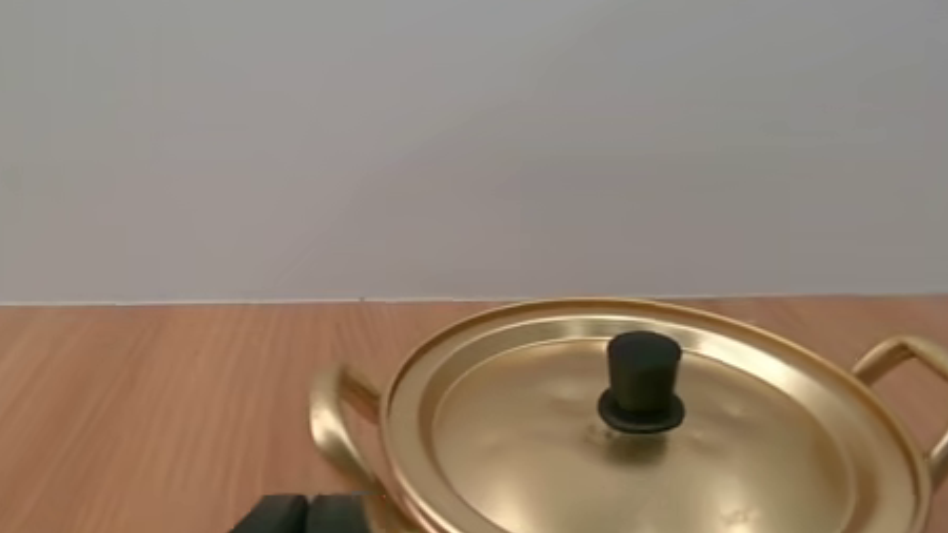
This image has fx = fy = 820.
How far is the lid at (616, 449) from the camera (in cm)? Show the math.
Physical size ≈ 16.4 cm
Endpoints: (389, 391), (921, 528)
Apparent size = sqrt((921 - 389)^2 + (528 - 391)^2) = 549 px
Depth = focal length * physical size / apparent size = 820 * 16.4 / 549 = 24.5 cm
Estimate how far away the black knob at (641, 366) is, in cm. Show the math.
Physical size ≈ 3.2 cm
Endpoints: (641, 331), (641, 432)
Apparent size = 432 - 331 = 101 px
Depth = focal length * physical size / apparent size = 820 * 3.2 / 101 = 26.0 cm
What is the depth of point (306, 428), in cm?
39.1
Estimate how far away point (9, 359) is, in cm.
45.2
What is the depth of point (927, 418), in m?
0.388
